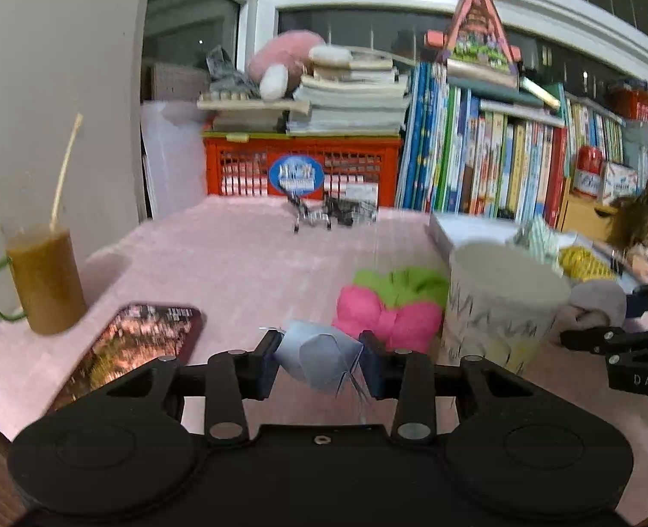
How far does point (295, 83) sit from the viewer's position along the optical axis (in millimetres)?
513

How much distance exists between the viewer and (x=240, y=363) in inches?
3.87

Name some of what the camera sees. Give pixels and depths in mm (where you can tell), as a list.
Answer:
- red crate (303,166): 580 mm
- phone (127,346): 194 mm
- white paper cup (502,303): 131 mm
- doll (642,230)
- straw (65,165): 216 mm

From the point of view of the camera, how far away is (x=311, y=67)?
0.519m

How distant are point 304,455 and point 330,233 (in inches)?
16.37

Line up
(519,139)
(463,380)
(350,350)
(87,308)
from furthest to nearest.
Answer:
1. (519,139)
2. (87,308)
3. (350,350)
4. (463,380)

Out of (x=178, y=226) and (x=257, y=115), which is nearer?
(x=178, y=226)

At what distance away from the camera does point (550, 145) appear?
52.0cm

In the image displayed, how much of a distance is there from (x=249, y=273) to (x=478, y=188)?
0.493 metres

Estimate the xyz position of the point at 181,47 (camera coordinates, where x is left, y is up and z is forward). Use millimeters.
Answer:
(275, 415, 471)

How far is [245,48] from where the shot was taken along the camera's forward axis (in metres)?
0.671

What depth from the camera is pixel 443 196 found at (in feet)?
1.964

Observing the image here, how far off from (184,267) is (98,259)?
0.421ft

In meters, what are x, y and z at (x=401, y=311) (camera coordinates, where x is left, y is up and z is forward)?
(-0.046, -0.028, 0.185)

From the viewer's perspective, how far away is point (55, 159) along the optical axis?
0.834 feet

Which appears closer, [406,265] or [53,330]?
[53,330]

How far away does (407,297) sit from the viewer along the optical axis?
19.1 centimetres
